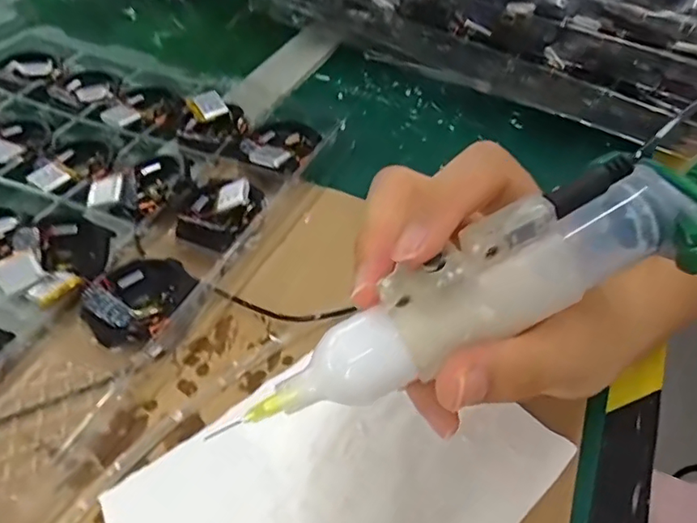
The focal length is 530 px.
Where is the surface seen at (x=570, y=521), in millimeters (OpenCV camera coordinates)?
(95, 111, 220)

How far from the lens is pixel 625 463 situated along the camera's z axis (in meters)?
0.237

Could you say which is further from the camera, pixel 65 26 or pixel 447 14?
pixel 65 26

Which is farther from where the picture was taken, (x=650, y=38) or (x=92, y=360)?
(x=650, y=38)

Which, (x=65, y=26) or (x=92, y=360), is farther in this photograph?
(x=65, y=26)

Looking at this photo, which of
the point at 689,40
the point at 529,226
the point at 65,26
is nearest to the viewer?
the point at 529,226

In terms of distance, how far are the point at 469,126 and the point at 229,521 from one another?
0.318m

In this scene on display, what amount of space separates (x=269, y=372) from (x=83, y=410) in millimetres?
84

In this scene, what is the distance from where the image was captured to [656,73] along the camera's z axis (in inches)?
13.60

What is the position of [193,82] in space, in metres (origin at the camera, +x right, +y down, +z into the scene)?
(-0.115, -0.133, 0.399)

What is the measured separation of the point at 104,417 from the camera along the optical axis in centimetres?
24.7

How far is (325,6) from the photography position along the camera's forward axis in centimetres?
45.0

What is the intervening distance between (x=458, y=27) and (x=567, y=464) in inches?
12.17

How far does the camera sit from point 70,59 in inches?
17.12

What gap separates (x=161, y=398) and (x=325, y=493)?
91 millimetres

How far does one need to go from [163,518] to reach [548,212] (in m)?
0.190

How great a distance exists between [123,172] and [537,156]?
11.23 inches

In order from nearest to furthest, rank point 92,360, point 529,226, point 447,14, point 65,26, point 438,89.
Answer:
point 529,226 < point 92,360 < point 447,14 < point 438,89 < point 65,26

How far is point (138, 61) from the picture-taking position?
424 mm

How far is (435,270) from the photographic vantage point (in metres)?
0.143

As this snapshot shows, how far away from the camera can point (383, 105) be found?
42.6 centimetres

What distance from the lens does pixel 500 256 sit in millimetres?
145

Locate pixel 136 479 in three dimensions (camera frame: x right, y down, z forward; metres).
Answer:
(-0.089, 0.092, 0.228)
